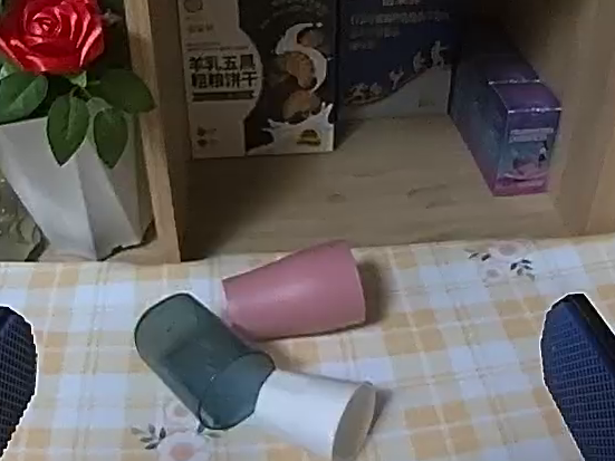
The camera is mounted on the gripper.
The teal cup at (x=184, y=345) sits 19in from the camera.
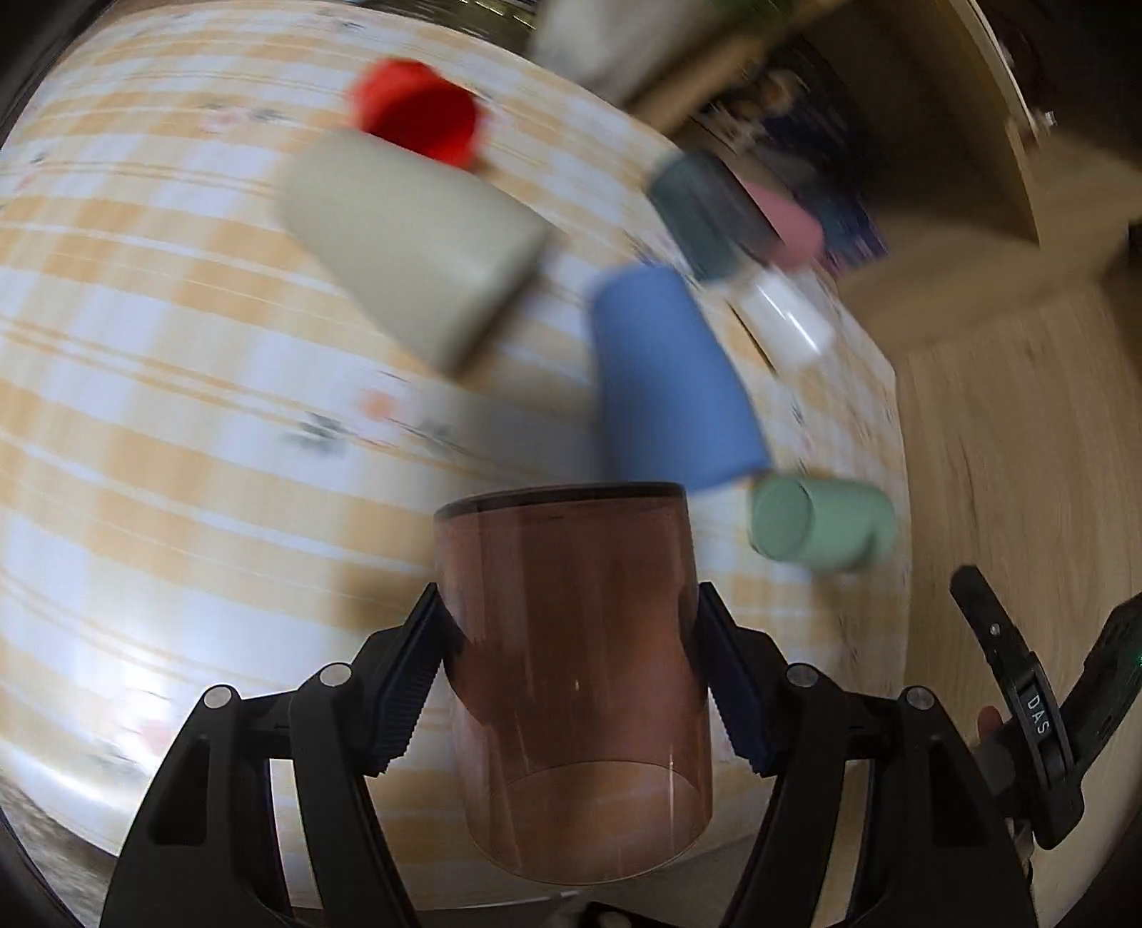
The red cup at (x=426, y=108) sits 6in from the camera.
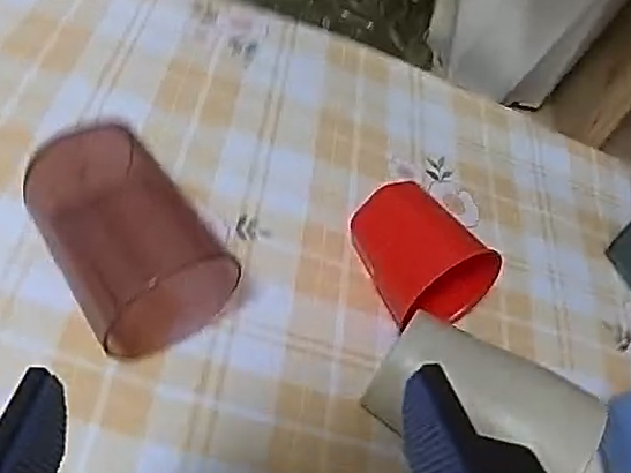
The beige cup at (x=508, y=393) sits 11in from the camera.
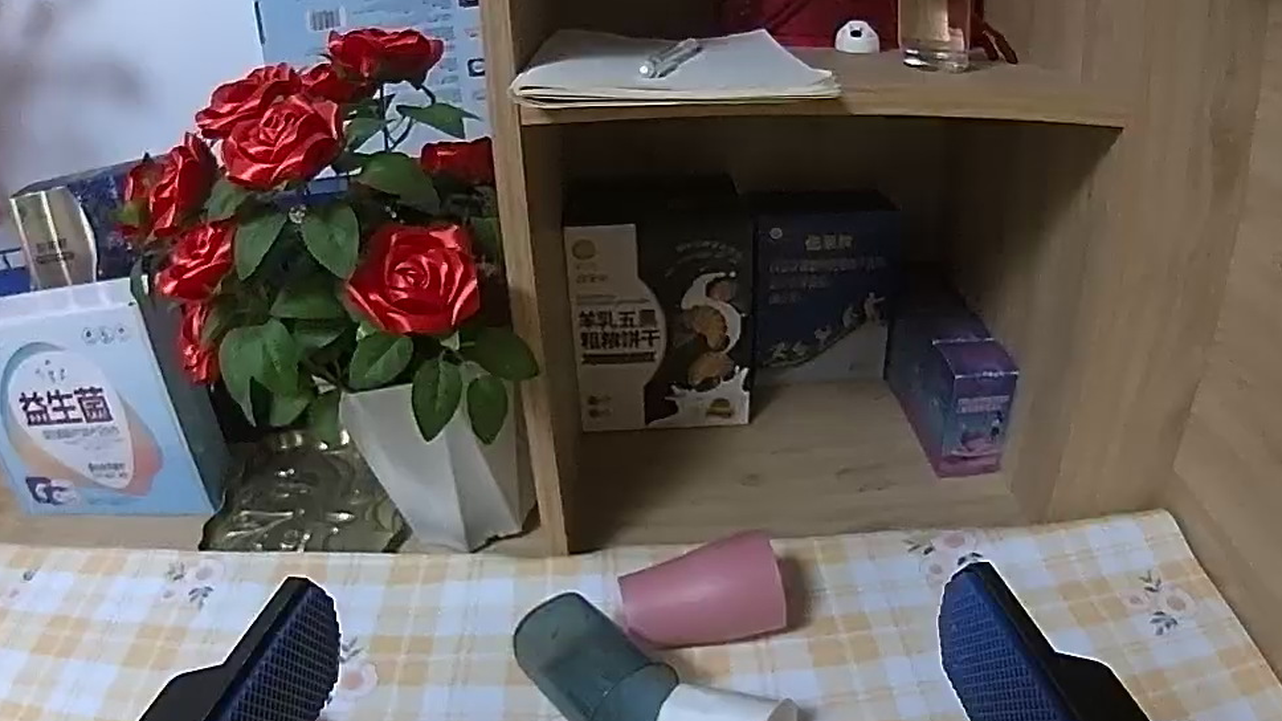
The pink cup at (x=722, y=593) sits 21in from the camera.
